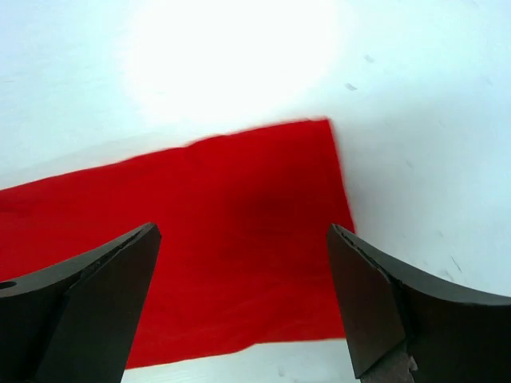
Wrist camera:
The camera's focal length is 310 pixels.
Guess how far the red cloth at 243,203 is from the lens.
That's 25.7 centimeters.
